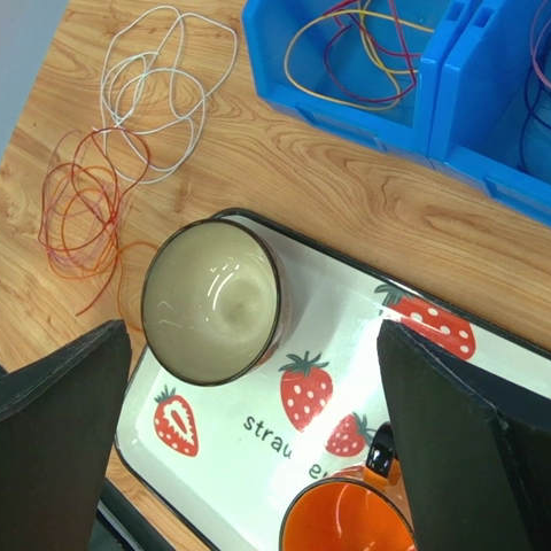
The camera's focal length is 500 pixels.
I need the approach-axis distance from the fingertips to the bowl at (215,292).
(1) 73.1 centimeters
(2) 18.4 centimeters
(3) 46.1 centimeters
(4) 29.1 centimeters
(2) 18.4 centimeters
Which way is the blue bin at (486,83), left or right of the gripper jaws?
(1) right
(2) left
(1) right
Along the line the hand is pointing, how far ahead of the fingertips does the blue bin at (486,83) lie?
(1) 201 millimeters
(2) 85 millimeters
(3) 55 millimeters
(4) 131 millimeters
(1) 201 millimeters
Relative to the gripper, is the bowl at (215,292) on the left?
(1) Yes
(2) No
(1) Yes
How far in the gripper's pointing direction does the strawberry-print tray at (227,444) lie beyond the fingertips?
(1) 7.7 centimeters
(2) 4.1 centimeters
(1) 7.7 centimeters
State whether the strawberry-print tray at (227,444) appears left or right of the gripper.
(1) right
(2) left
(2) left
